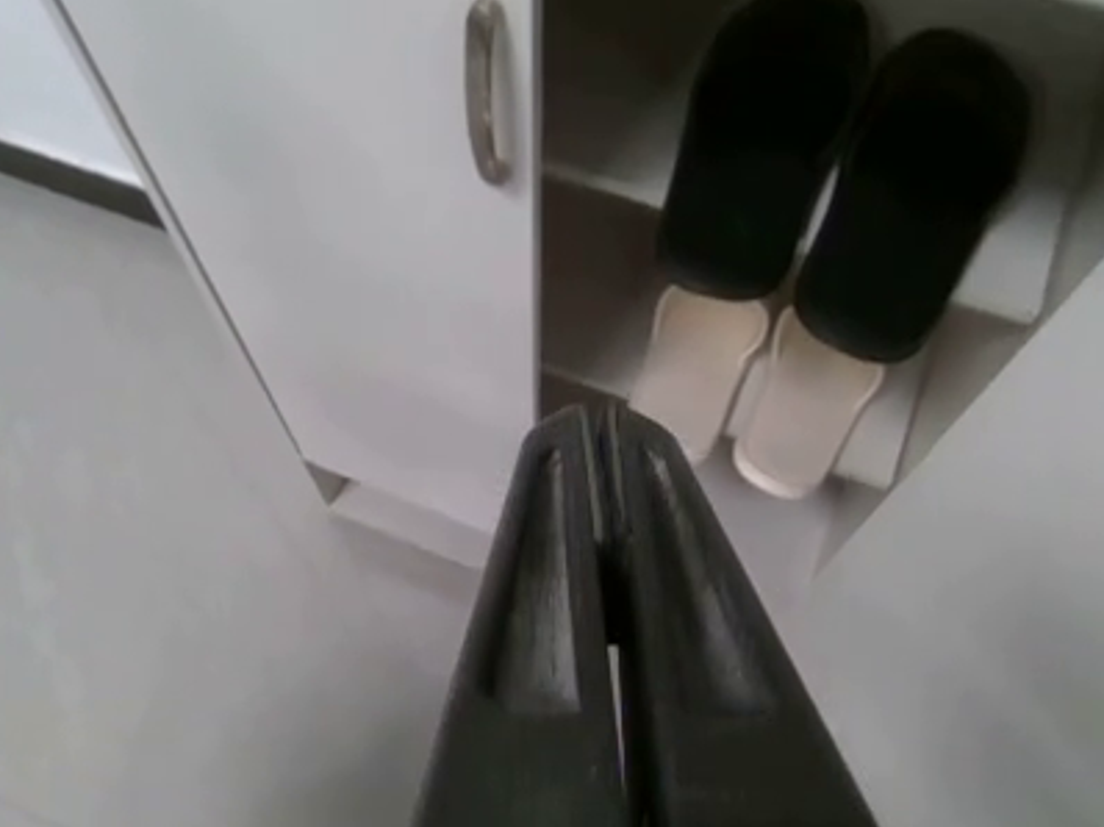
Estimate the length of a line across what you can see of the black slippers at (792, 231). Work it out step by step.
True size ≈ 17.4 cm
Edges: (672, 180), (948, 297)
Size in the image = √((948 - 672)² + (297 - 180)²) = 300 px
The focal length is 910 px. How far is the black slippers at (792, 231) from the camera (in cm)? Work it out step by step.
Distance from the camera = focal length · true size / size in the image = 910 · 17.4 / 300 = 52.8 cm
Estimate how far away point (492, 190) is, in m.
0.510
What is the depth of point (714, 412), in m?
0.757
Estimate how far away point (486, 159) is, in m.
0.482
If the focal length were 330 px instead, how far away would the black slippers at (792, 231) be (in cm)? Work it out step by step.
Distance from the camera = focal length · true size / size in the image = 330 · 17.4 / 300 = 19.1 cm
